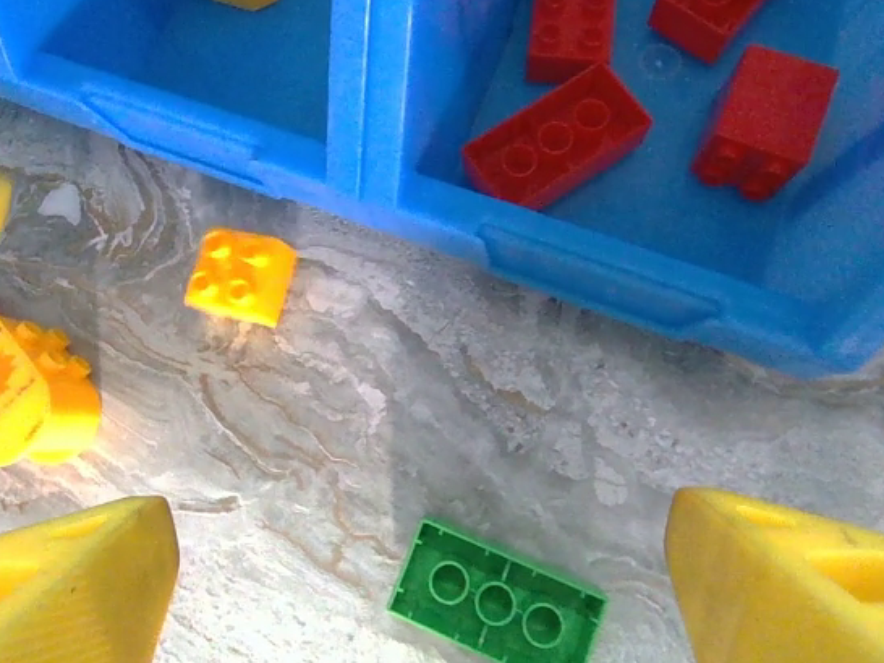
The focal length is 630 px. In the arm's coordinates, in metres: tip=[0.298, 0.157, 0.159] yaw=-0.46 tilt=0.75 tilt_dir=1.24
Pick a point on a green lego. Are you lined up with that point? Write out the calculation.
Green lego: pixel (518, 615)
Spot straight below the gripper: (468, 496)
Offset right in the image: about 0.016 m
Offset up in the image: about -0.037 m
Image right, in the arm's axes = (cos(yaw), sin(yaw)) = (cos(-0.46), sin(-0.46)) = (0.896, -0.444)
Image up, in the arm's axes = (-sin(yaw), cos(yaw)) = (0.444, 0.896)
Move = offset right * image right + offset up * image up = 0.016 * (0.896, -0.444) + (-0.037) * (0.444, 0.896) = (-0.002, -0.040) m
Target = tip + move = (0.298, 0.157) + (-0.002, -0.040) = (0.296, 0.117) m
Distance to move = sqrt((-0.002)^2 + (-0.040)^2) = 0.040 m
Lined up (within 0.02 m)? 0.040 >= 0.02, so no
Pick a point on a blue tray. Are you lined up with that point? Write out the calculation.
Blue tray: pixel (339, 98)
Spot straight below the gripper: (468, 496)
Offset right in the image: about -0.027 m
Offset up in the image: about 0.111 m
Image right, in the arm's axes = (cos(yaw), sin(yaw)) = (cos(-0.46), sin(-0.46)) = (0.896, -0.444)
Image up, in the arm's axes = (-sin(yaw), cos(yaw)) = (0.444, 0.896)
Move = offset right * image right + offset up * image up = -0.027 * (0.896, -0.444) + 0.111 * (0.444, 0.896) = (0.025, 0.111) m
Target = tip + move = (0.298, 0.157) + (0.025, 0.111) = (0.323, 0.268) m
Distance to move = sqrt(0.025^2 + 0.111^2) = 0.114 m
Lined up (within 0.02 m)? 0.114 >= 0.02, so no
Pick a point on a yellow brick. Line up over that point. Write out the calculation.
Yellow brick: pixel (242, 276)
Spot straight below the gripper: (468, 496)
Offset right in the image: about -0.080 m
Offset up in the image: about 0.081 m
Image right, in the arm's axes = (cos(yaw), sin(yaw)) = (cos(-0.46), sin(-0.46)) = (0.896, -0.444)
Image up, in the arm's axes = (-sin(yaw), cos(yaw)) = (0.444, 0.896)
Move = offset right * image right + offset up * image up = -0.080 * (0.896, -0.444) + 0.081 * (0.444, 0.896) = (-0.036, 0.108) m
Target = tip + move = (0.298, 0.157) + (-0.036, 0.108) = (0.262, 0.265) m
Distance to move = sqrt((-0.036)^2 + 0.108^2) = 0.114 m
Lined up already (within 0.02 m)? 0.114 >= 0.02, so no
